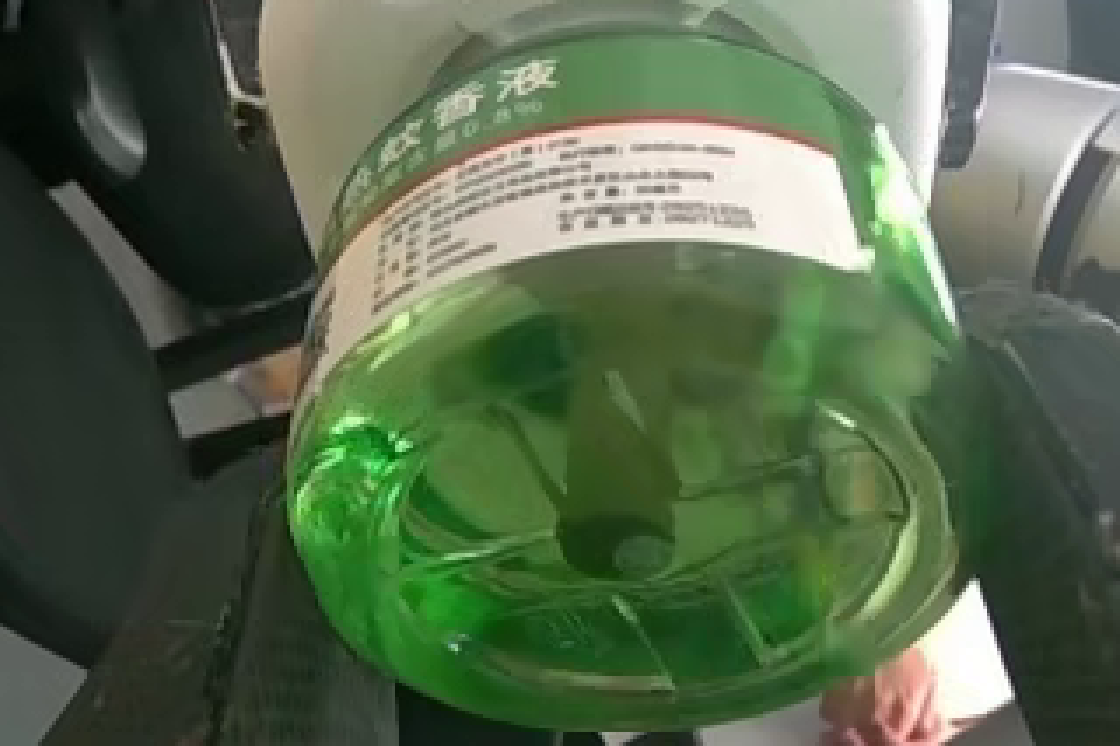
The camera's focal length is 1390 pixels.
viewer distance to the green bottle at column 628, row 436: 0.08 m.
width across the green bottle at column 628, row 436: 0.04 m.
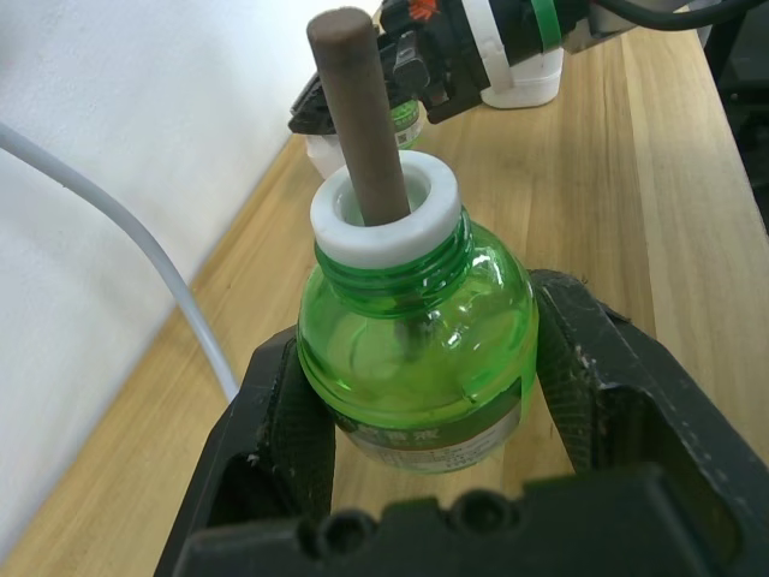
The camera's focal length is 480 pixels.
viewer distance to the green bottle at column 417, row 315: 0.07 m.
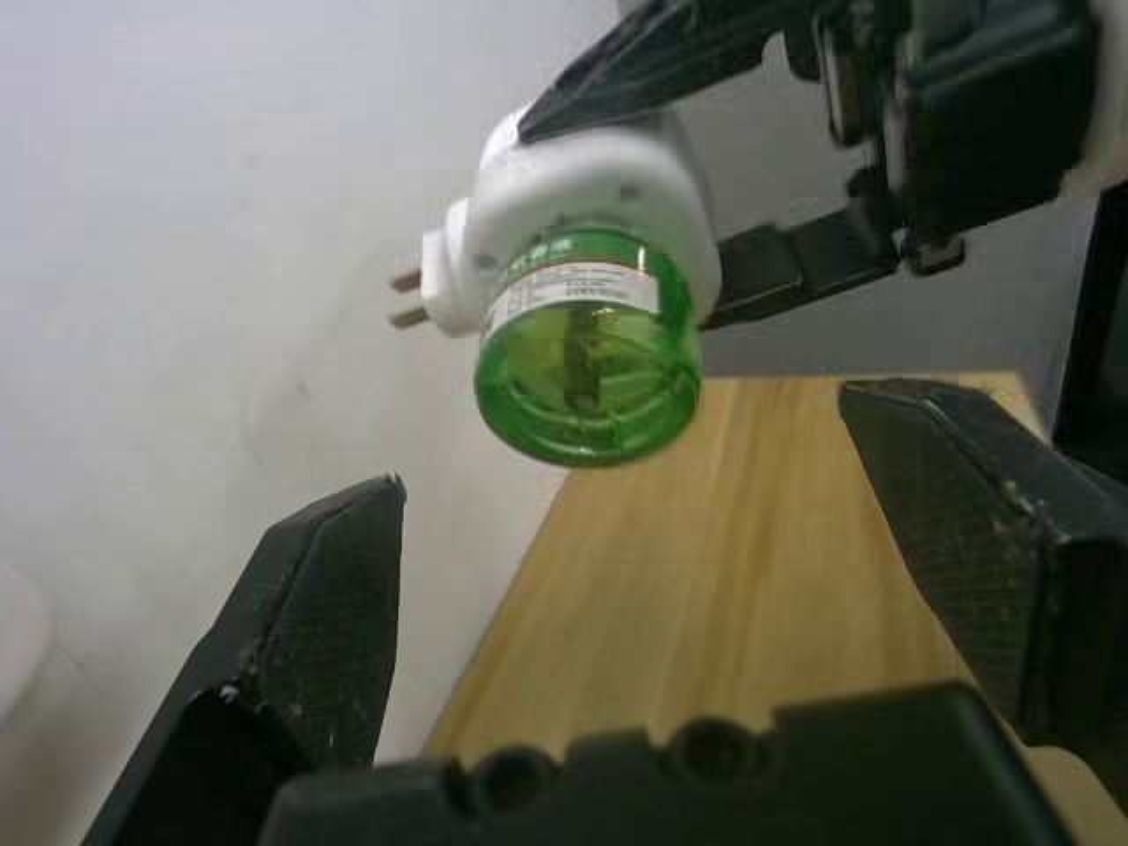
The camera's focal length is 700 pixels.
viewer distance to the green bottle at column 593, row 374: 0.13 m.
